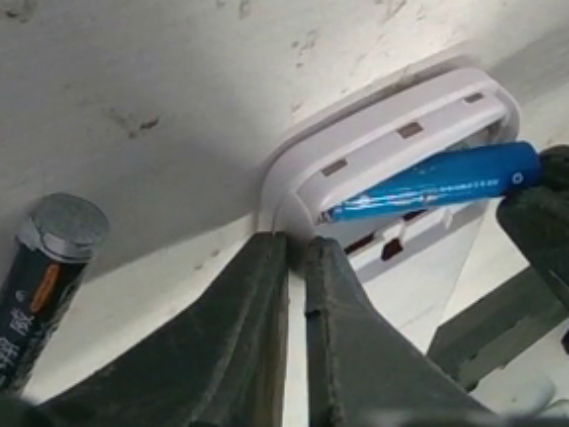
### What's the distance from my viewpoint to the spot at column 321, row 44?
It's 13.1 cm away.

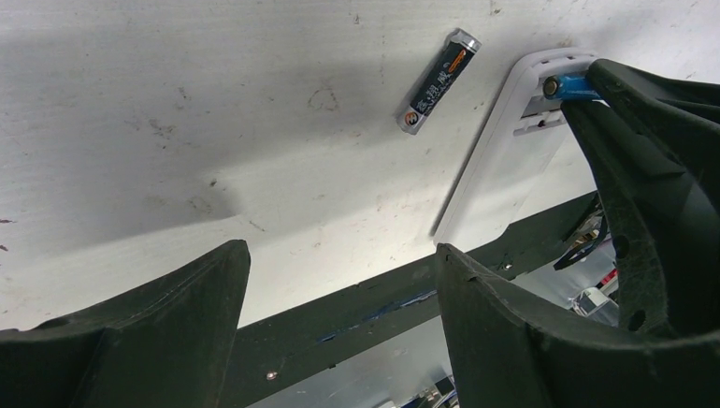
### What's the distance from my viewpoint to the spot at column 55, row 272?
It's 13.7 cm away.

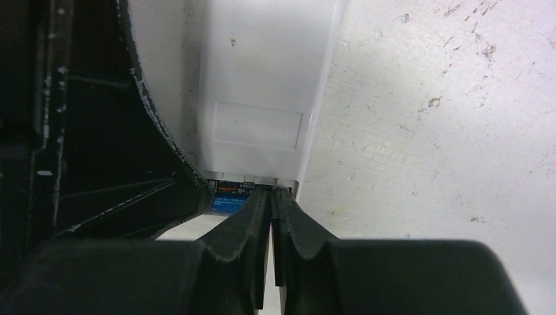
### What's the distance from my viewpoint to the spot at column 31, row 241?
It's 6.5 cm away.

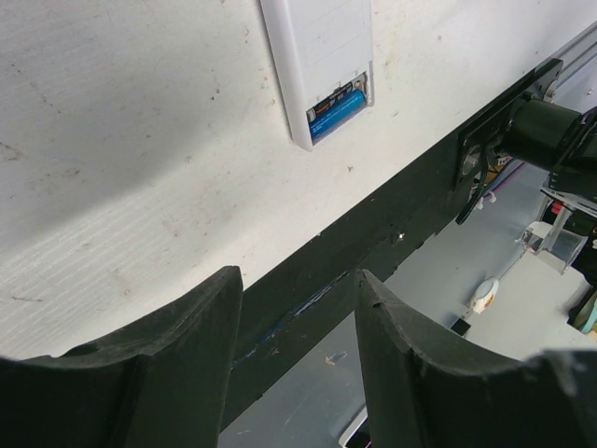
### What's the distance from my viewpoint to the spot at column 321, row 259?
It's 30.7 cm away.

